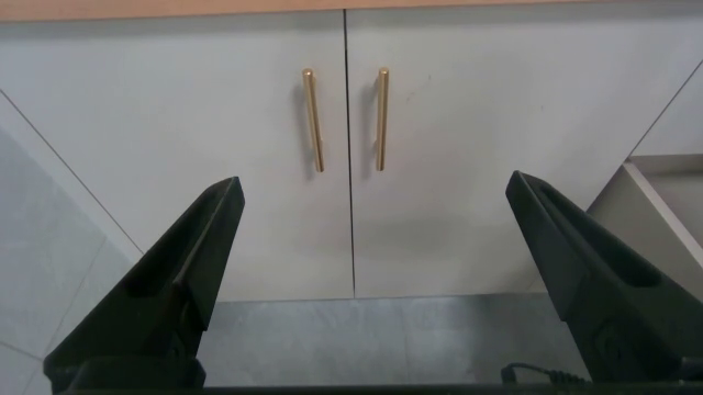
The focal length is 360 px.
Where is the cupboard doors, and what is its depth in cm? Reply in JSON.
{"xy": [220, 143], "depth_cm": 45.0}
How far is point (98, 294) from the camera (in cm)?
58.8
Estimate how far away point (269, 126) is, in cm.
43.4
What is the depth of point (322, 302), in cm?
89.8
